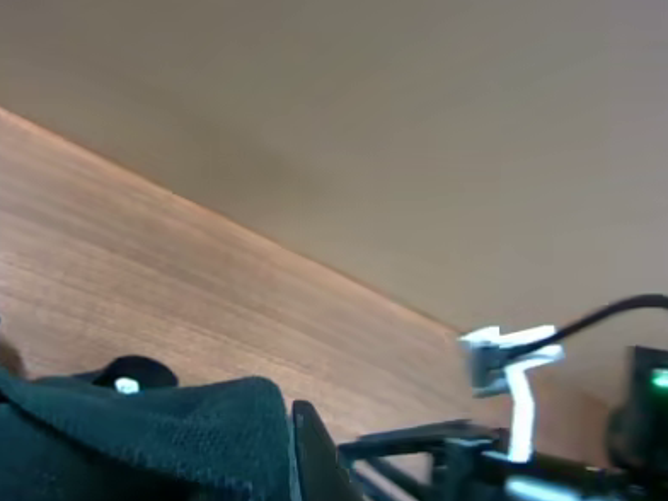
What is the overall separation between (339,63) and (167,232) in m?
0.239

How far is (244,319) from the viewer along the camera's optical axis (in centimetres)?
54.1

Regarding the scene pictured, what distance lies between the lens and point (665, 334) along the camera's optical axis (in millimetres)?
684

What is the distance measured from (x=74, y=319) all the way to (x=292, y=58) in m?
0.276

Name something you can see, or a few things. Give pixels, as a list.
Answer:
- dark cloth (45, 437)

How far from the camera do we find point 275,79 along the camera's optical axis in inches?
17.42

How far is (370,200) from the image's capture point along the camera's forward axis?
0.547m

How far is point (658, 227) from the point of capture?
53.8 centimetres

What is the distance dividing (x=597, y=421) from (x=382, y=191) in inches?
20.27

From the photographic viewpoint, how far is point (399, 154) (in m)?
0.496

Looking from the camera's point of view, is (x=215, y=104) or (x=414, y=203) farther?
(x=414, y=203)

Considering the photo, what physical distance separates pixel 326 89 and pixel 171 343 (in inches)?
10.09

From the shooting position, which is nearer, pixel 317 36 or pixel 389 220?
pixel 317 36

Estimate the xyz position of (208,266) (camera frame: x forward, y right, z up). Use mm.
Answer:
(546, -126, -16)

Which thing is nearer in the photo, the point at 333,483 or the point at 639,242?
the point at 333,483

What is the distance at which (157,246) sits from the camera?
1.708 ft

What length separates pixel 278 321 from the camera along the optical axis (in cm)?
56.6

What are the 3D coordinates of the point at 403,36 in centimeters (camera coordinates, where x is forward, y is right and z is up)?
(40.2, 4.9, 15.6)
